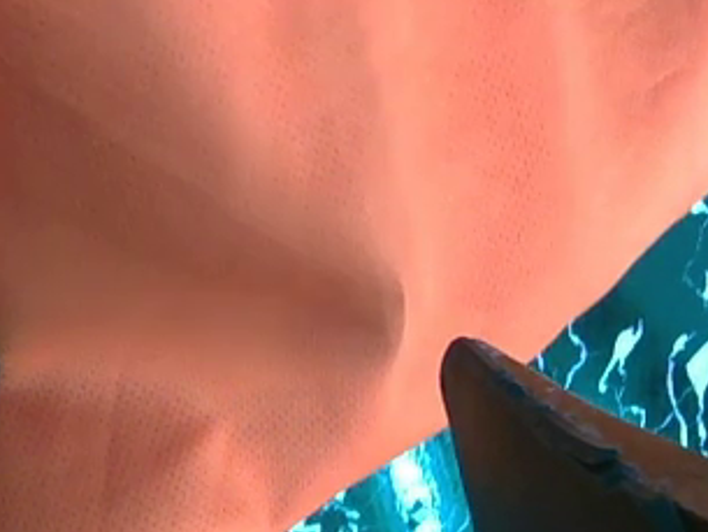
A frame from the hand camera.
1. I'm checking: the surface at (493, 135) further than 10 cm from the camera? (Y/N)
Y
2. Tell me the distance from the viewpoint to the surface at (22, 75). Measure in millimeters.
118 mm
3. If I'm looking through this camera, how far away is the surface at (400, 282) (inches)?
6 in
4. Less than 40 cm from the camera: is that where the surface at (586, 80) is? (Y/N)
Y
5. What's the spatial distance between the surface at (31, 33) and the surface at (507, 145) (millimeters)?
98 mm
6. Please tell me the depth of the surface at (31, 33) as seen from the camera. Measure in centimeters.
12 cm
